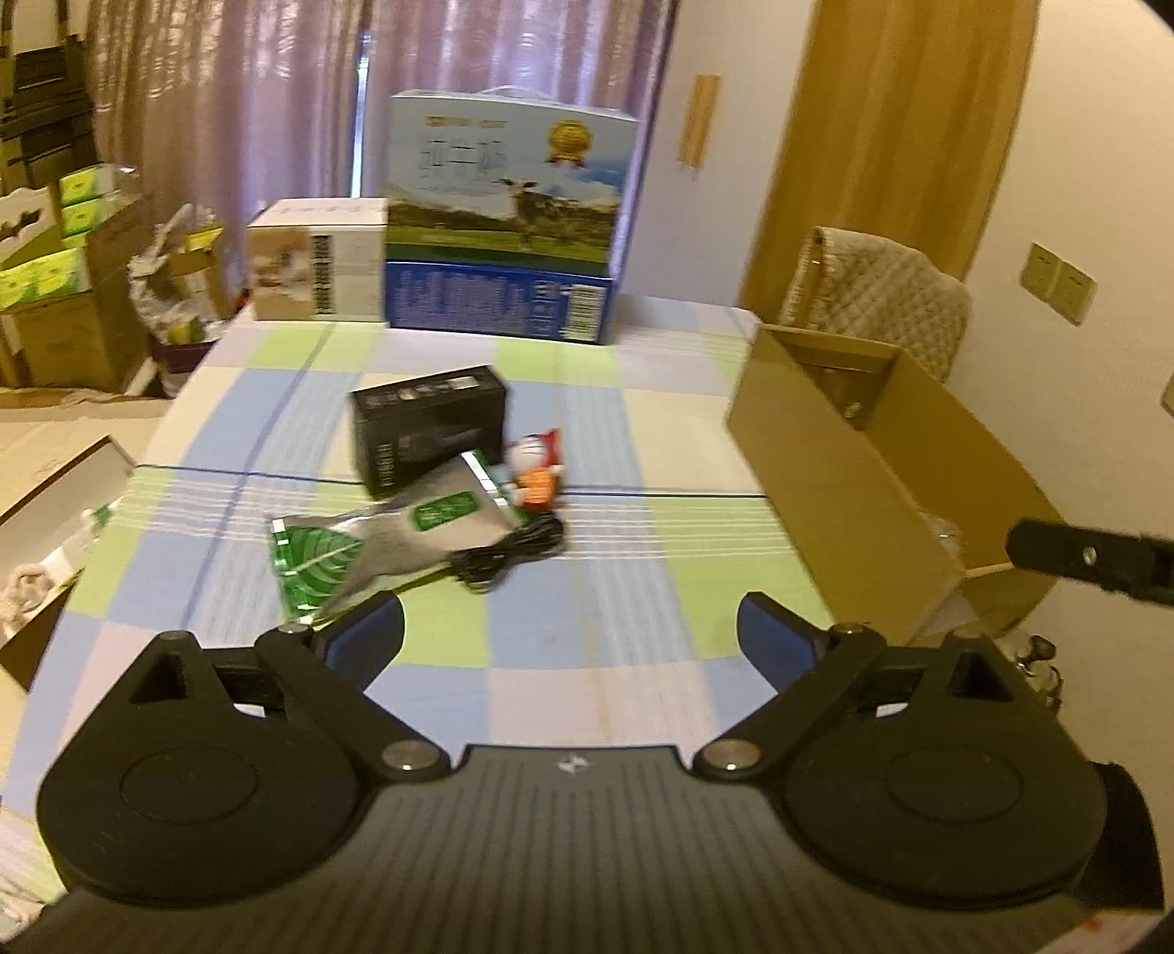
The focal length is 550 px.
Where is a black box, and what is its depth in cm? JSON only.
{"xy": [405, 425], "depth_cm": 41.3}
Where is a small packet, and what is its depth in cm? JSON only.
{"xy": [328, 561], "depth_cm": 34.3}
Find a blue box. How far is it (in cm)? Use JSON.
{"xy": [438, 296], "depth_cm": 63.4}
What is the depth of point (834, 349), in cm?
54.9
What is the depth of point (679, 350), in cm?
72.6
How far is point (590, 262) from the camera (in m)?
0.630
